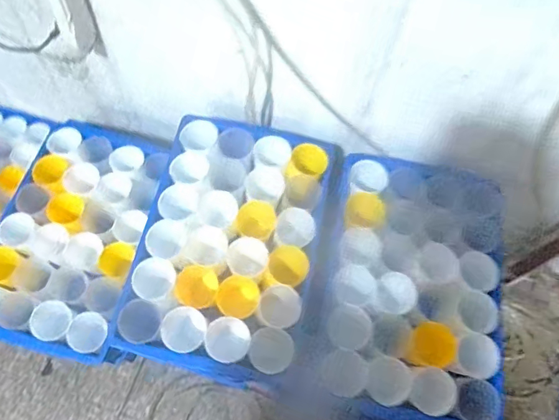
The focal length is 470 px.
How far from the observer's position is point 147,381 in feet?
3.657

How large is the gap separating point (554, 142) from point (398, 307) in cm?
35.5

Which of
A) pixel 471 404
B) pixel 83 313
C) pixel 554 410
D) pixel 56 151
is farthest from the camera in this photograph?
pixel 554 410

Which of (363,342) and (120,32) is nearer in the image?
(363,342)

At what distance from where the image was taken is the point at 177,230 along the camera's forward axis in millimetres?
745

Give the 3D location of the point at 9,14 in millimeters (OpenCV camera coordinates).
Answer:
(-506, -366, 878)

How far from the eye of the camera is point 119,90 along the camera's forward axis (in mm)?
979

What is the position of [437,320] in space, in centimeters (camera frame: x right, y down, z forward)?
(23.8, 16.6, 70.7)

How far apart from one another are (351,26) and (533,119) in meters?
0.307

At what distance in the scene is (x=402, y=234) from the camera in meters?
0.755

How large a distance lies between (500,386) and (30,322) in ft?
2.353

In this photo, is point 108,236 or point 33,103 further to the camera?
point 33,103

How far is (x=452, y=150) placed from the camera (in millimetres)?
814

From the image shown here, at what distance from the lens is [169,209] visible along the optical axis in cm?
74.7

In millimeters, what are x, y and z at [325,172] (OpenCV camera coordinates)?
(80, -65, 807)

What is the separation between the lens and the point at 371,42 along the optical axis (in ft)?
2.275

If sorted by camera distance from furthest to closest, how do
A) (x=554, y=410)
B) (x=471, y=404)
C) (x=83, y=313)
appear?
(x=554, y=410) → (x=83, y=313) → (x=471, y=404)

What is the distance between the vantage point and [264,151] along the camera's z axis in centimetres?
81.0

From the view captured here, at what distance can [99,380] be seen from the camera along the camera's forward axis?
3.632ft

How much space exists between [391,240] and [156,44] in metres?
0.537

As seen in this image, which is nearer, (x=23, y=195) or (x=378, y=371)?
(x=378, y=371)

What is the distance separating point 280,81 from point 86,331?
52.7cm

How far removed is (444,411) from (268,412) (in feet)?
1.788
